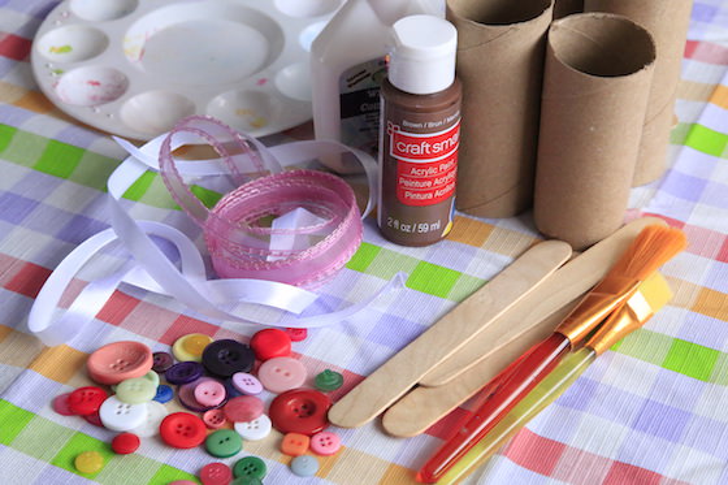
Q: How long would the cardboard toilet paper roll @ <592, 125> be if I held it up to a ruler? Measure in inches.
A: 3.9 inches
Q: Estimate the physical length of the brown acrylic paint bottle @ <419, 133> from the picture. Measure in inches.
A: 3.8 inches
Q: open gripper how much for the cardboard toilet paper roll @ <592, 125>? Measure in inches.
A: 1.7 inches
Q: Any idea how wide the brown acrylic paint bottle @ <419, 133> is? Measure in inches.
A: 1.3 inches
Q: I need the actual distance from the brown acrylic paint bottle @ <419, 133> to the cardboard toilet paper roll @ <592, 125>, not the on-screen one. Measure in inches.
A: 2.8 inches
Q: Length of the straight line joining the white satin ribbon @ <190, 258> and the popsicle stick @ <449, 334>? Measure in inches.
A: 4.8 inches
